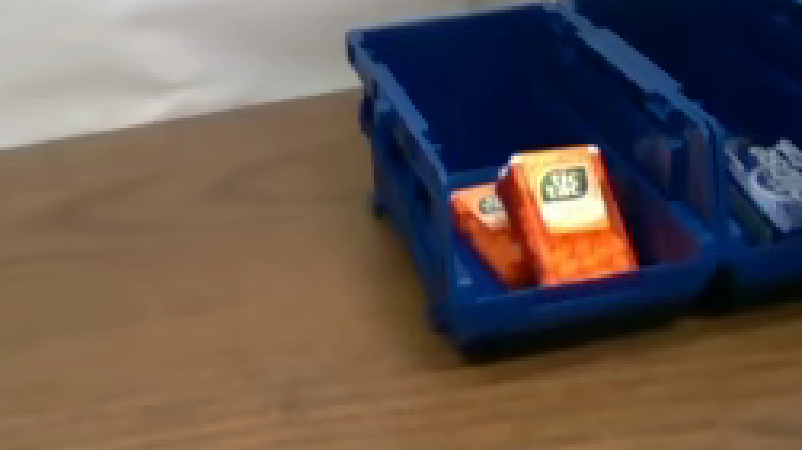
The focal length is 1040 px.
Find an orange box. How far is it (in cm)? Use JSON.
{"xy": [557, 196], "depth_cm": 39.5}
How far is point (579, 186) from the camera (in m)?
0.395
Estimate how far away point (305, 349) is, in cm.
41.4
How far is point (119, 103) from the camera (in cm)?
61.4
